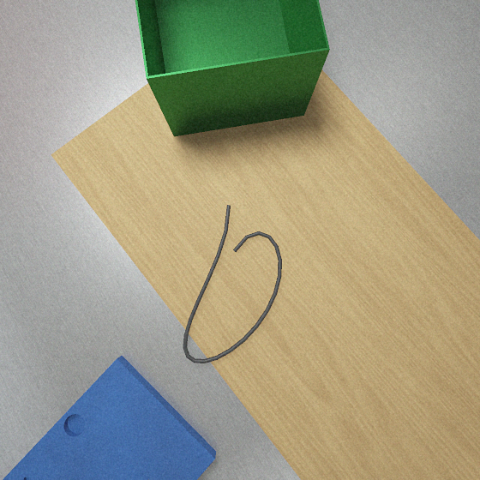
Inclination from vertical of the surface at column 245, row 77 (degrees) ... 0
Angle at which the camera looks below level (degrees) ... 83
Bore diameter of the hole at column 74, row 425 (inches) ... 0.9
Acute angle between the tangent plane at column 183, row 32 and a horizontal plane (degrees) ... 0
